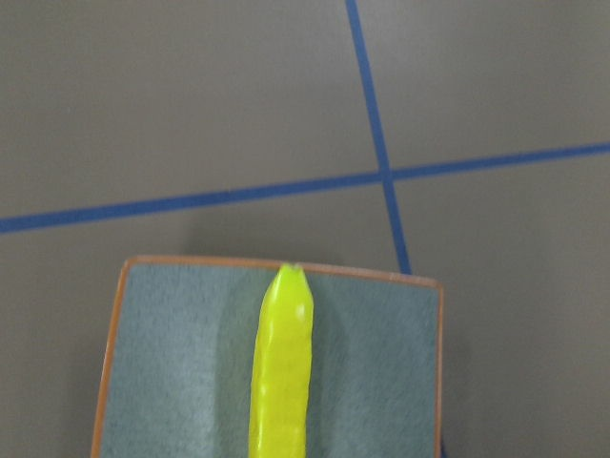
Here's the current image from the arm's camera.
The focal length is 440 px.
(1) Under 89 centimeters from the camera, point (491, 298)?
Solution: Yes.
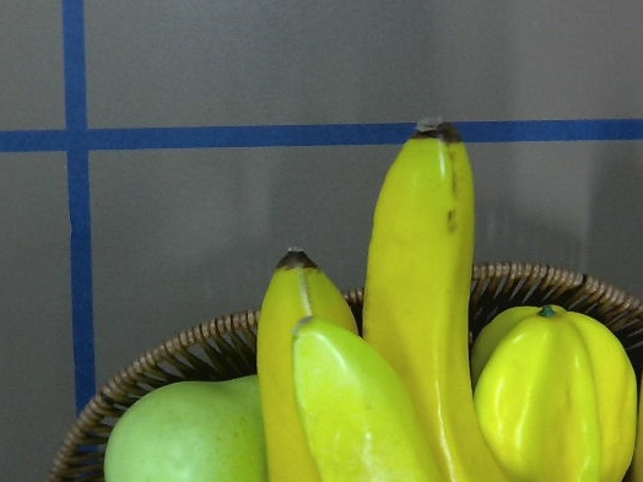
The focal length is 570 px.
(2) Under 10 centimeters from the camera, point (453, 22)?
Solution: No.
